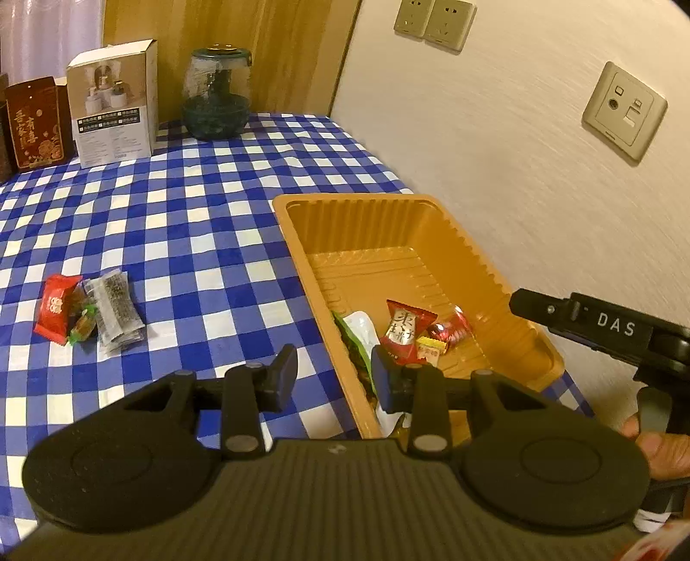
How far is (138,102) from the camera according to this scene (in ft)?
1.22

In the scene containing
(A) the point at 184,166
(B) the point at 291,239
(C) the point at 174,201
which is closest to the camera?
(B) the point at 291,239

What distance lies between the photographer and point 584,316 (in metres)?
0.13

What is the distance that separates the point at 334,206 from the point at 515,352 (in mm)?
251

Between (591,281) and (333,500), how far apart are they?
392mm

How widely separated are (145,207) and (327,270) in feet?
0.84

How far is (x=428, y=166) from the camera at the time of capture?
497 mm

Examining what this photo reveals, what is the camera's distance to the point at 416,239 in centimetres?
41.4

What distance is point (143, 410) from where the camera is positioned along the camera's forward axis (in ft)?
0.23

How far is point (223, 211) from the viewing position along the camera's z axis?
39.1 centimetres

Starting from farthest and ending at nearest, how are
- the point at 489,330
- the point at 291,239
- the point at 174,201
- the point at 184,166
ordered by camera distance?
the point at 184,166 > the point at 174,201 > the point at 489,330 > the point at 291,239

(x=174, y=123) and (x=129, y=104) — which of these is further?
(x=174, y=123)

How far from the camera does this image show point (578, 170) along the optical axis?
28.1 cm

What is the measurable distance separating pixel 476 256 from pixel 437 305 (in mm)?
73

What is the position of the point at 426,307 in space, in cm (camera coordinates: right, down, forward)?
(10.3, 4.0, 35.4)

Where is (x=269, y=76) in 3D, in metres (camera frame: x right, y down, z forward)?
(-0.140, -0.415, 0.579)

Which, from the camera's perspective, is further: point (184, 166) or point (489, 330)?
point (184, 166)

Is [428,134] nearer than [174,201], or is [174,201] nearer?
[174,201]

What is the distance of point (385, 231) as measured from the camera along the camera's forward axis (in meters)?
0.39

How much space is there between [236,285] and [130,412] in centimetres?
26.3

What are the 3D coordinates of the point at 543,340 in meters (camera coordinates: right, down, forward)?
(0.203, 0.066, 0.263)

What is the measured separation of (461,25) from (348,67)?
328 millimetres

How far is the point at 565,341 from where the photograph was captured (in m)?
0.33
